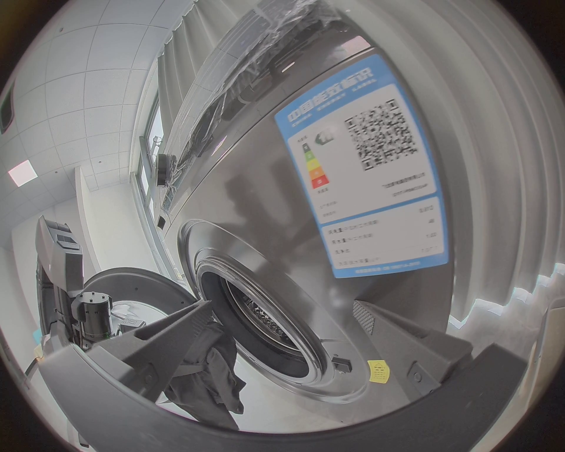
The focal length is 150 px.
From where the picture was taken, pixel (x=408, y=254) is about 2.5 inches away.
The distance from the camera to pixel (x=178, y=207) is 8.5 inches.
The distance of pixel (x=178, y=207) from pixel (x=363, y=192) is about 10.1 inches.
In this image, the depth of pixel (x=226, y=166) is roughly 4.7 inches.
